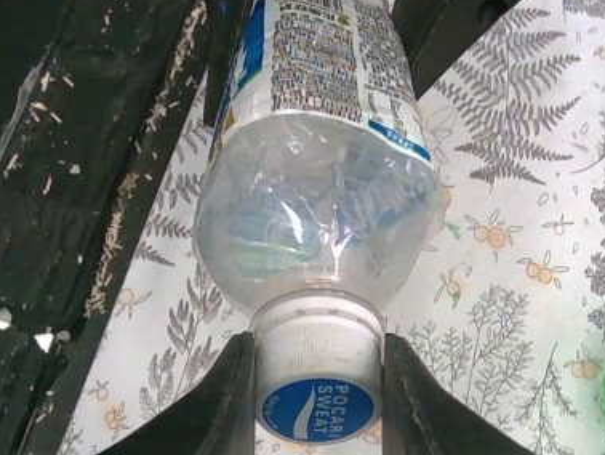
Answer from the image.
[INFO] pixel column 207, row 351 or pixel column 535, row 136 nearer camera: Pixel column 207, row 351.
